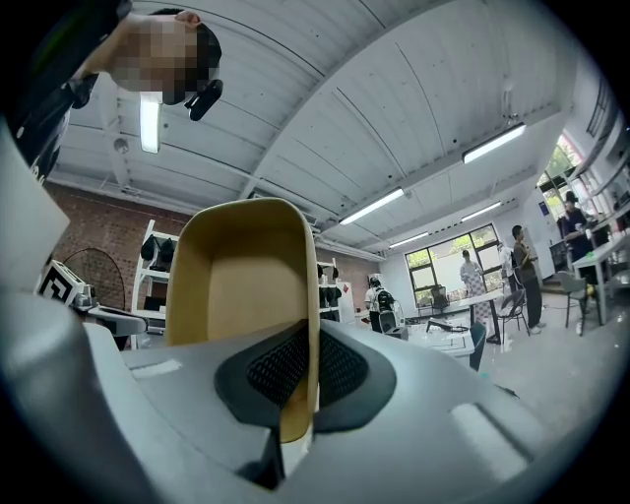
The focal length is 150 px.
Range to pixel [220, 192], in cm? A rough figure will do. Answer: 216
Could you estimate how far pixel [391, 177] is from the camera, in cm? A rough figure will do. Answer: 216
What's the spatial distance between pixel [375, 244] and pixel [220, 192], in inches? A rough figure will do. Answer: 169
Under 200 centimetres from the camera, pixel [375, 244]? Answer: no
